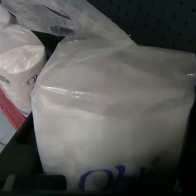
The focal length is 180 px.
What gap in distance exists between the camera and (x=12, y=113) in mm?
381

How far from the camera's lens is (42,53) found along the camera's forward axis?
0.726ft

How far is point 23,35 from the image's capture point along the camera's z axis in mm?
232

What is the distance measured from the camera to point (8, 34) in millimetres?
226

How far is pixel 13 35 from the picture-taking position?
22.6 cm

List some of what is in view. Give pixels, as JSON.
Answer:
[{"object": "wrap", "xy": [111, 120]}]

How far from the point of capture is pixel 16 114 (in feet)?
1.225
